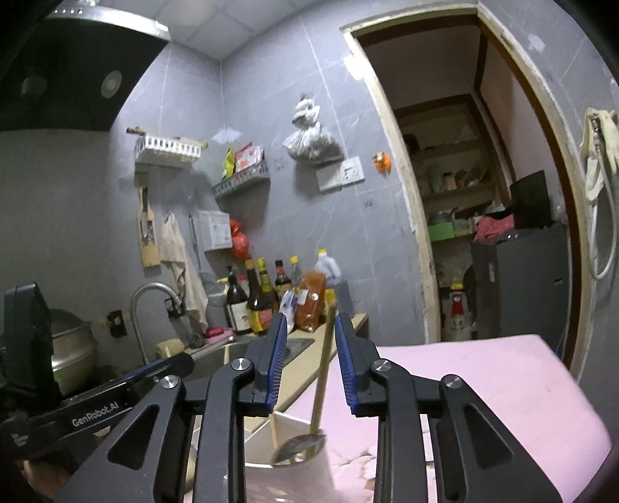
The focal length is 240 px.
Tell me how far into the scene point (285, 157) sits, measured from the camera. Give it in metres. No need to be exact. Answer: 0.91 metres
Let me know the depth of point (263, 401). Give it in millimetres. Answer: 70 millimetres
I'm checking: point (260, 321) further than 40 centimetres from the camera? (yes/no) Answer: yes
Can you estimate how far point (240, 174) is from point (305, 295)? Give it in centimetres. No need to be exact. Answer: 54 centimetres
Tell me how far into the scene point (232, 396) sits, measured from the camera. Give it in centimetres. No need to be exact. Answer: 7 centimetres
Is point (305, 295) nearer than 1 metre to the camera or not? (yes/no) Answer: yes
